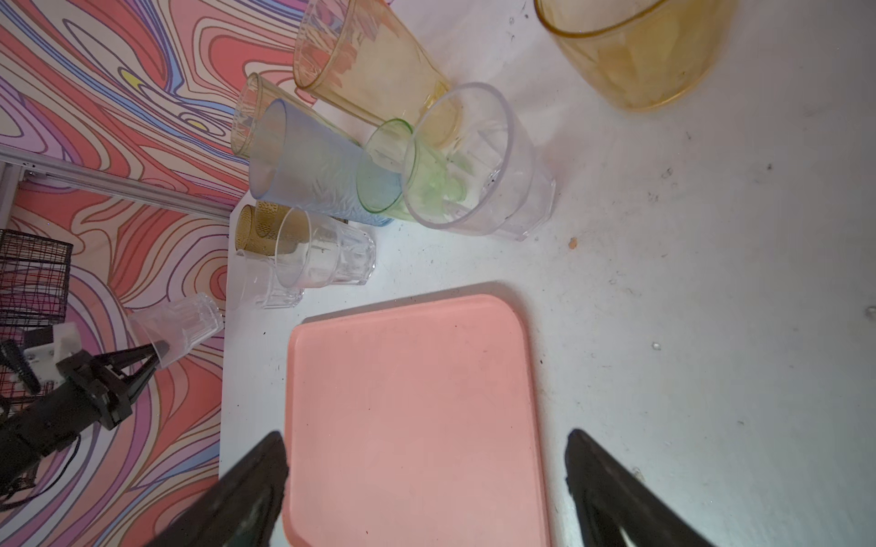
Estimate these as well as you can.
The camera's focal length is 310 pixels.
<question>What left-right shift would put the TCP in line with the pink tray @ column 412, row 431 (millimeters)? Return JSON. Use signs: + is right.</question>
<answer>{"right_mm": -5}</answer>
<question>Robot, how far forward along the approach axis is the pink tray @ column 412, row 431 from your fingertips (millimeters)? Return JSON.</question>
<answer>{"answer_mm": 136}</answer>
